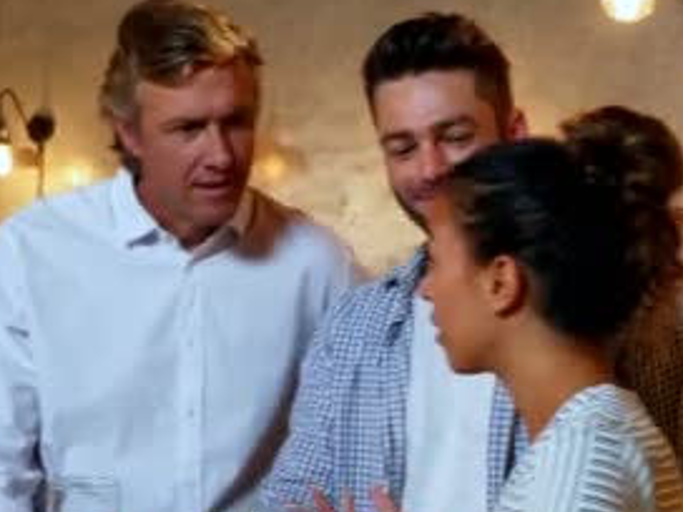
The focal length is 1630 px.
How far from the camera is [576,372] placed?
1543 mm

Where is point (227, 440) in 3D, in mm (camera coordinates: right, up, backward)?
(-157, -254, -2253)

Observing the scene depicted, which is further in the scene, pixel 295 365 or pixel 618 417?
pixel 295 365

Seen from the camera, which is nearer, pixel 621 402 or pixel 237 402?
pixel 621 402

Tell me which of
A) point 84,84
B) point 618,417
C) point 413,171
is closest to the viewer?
point 618,417

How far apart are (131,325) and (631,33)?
3.30 metres

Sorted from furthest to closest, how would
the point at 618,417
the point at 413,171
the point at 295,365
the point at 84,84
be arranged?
the point at 84,84
the point at 295,365
the point at 413,171
the point at 618,417

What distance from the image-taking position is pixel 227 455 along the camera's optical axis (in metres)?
2.25

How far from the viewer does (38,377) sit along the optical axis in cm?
231

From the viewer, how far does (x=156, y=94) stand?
2.14 m

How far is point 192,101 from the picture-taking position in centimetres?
212

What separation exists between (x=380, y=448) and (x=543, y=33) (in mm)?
3619

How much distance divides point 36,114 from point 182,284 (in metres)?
4.42

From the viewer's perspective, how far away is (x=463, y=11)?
562 cm

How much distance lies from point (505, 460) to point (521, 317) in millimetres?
363

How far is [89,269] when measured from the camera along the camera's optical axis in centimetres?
233

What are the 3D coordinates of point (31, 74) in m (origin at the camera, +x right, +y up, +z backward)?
(-1.25, 0.73, -6.66)

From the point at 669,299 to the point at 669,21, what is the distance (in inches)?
145

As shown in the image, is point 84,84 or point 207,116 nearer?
point 207,116

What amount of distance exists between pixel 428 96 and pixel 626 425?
25.7 inches

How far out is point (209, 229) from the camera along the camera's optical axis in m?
2.31

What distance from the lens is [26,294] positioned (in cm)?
233

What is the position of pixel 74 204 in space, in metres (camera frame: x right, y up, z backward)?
(-0.39, 0.07, -2.38)
